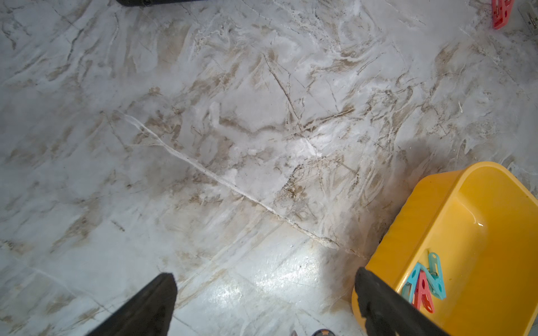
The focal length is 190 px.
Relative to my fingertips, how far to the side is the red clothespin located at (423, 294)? 20.8 centimetres right.
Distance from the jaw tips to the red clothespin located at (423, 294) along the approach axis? 9.2 centimetres.
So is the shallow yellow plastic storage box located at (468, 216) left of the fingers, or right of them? Right.
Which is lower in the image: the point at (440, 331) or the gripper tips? The point at (440, 331).
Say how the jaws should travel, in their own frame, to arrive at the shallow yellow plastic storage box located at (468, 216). 29.7 centimetres right / 9.0 centimetres down / 15.9 centimetres forward.
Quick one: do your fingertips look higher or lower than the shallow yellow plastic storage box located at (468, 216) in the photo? Lower.
